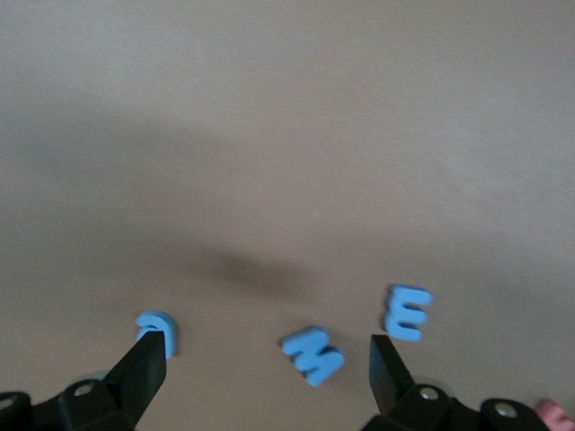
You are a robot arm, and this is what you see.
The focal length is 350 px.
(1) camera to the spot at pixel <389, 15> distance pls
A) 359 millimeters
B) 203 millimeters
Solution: B)
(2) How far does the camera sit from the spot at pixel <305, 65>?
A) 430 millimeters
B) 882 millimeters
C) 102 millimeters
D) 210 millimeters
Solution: D)
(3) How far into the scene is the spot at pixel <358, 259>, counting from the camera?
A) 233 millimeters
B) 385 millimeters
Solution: A)
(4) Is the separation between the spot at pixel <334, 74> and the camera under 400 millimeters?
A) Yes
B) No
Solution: A)
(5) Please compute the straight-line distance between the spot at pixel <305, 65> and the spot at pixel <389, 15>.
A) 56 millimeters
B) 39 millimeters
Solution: A)
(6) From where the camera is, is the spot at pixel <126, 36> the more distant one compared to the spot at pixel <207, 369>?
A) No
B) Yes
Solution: A)
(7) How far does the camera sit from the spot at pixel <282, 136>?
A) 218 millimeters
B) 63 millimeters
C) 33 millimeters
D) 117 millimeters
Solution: A)
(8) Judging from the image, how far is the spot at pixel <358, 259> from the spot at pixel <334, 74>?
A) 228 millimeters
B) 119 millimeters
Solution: B)
